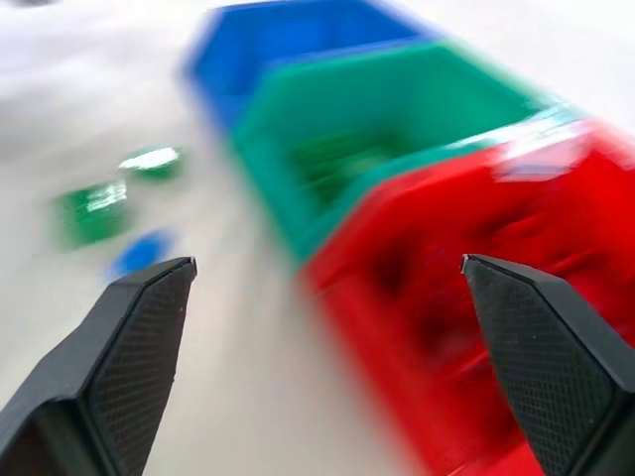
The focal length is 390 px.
Query: Compared with the spot at (103, 419), is the spot at (595, 178) farther from the camera?
1) No 2) Yes
Result: 2
Query: Is the gap between the camera and the spot at (619, 388) smaller than 1.1 inches?
1) Yes 2) No
Result: 2
Query: Which is closest to the camera between the spot at (126, 163) and the spot at (83, 214)?
1) the spot at (83, 214) 2) the spot at (126, 163)
Result: 1
